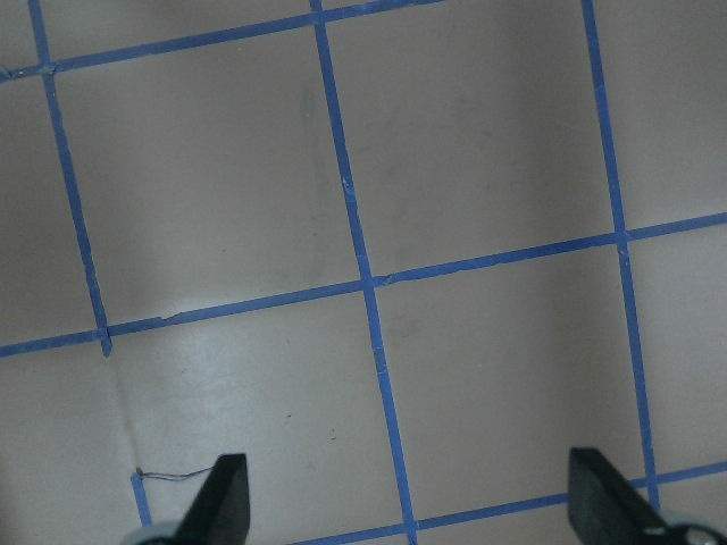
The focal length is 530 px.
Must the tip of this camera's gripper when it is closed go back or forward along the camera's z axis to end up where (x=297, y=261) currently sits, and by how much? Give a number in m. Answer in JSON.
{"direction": "forward", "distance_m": 0.323}

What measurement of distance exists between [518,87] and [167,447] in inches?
18.24

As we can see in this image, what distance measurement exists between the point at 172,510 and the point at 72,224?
284 mm

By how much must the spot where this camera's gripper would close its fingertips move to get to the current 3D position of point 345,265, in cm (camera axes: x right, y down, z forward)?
(-3.0, -6.4, 32.5)

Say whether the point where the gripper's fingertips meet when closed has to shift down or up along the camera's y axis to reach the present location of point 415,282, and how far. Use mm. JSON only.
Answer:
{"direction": "up", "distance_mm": 49}

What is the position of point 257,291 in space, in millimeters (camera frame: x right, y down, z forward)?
(-100, 17, 485)

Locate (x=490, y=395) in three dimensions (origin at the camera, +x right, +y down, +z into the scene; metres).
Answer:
(0.118, 0.117, 0.500)

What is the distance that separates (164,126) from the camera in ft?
1.539

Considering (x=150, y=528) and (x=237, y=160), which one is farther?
(x=150, y=528)

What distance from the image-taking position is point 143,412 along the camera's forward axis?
0.494 meters

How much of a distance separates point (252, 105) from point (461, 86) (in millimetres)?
187

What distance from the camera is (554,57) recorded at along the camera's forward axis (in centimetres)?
47.1

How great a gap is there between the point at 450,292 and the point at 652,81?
263mm

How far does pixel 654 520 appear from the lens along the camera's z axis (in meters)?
0.111

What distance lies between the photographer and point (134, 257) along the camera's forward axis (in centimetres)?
47.9

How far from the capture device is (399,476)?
1.660 feet

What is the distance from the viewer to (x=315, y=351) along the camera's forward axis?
49.2 cm

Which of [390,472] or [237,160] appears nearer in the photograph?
[237,160]

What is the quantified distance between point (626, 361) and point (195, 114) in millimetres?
458

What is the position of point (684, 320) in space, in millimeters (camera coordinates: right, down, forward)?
(300, 46, 497)

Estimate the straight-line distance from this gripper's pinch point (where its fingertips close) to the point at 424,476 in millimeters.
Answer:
375

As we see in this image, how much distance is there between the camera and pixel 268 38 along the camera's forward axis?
46.4cm

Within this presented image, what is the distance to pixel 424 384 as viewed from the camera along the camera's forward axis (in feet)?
1.633

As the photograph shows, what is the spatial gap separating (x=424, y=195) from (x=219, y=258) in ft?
0.639

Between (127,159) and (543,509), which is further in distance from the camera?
(543,509)
